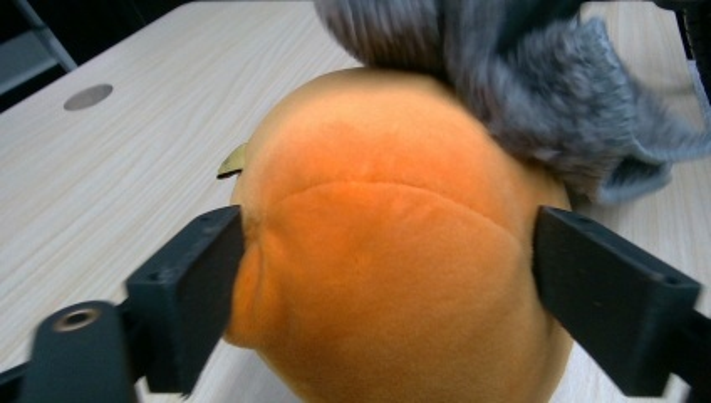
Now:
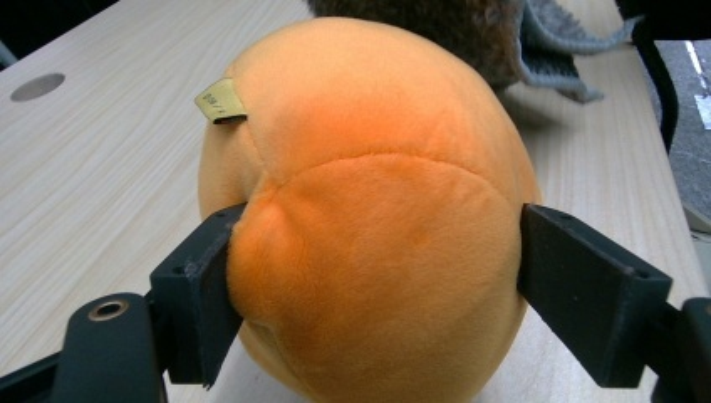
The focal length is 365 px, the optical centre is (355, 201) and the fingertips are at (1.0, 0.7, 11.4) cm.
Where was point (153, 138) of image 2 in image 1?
[189, 155]
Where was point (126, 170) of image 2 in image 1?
[162, 185]
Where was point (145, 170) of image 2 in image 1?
[179, 187]
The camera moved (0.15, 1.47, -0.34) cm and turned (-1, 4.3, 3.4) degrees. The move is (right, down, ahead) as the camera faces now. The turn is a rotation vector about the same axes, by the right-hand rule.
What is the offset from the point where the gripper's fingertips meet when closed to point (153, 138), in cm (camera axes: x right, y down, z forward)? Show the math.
Same point in image 1: (189, 155)
Lens distortion: small
With the camera's turn undone = (189, 155) rotated by (1, -4.3, -3.4) degrees = (152, 158)
Shift in y = 158 - 138 = 20 px
Pixels from centre = 158 - 201 = -43 px
Depth = (focal length × move down - pixels from centre × move ahead) / shift = (365 × 1.47 - (-43) × (-0.34)) / 20 = (536.55 - 14.62) / 20 = 521.93 / 20 = 26.1 cm
Right of the camera ≈ -14.6 cm
Down from the camera ≈ -4.6 cm
From the fingertips = (right, down, depth) - fingertips = (-14.6, -4.6, 26.1) - (1.0, 0.7, 11.4) = (-15.6, -5.3, 14.7) cm
Is that point where the fingertips would close? no
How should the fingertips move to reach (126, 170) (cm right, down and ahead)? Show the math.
Same point in image 1: (162, 185)
Lens distortion: small
With the camera's turn undone = (162, 185) rotated by (1, -4.3, -3.4) degrees = (124, 191)
Shift in y = 191 - 170 = 21 px
Pixels from centre = 191 - 201 = -10 px
Depth = (focal length × move down - pixels from centre × move ahead) / shift = (365 × 1.47 - (-10) × (-0.34)) / 21 = (536.55 - 3.4) / 21 = 533.15 / 21 = 25.4 cm
Right of the camera ≈ -16.1 cm
Down from the camera ≈ -2.2 cm
From the fingertips = (right, down, depth) - fingertips = (-16.1, -2.2, 25.4) - (1.0, 0.7, 11.4) = (-17.1, -2.9, 14.0) cm
Is that point where the fingertips would close? no
